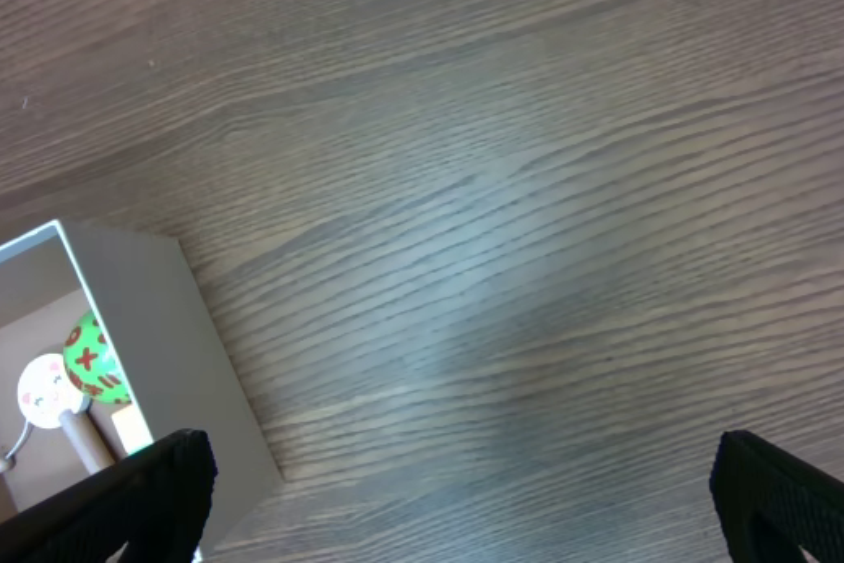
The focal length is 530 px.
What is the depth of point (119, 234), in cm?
30.7
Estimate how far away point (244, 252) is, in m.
0.36
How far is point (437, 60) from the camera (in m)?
0.36
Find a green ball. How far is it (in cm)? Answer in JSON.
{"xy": [93, 369], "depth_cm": 29.8}
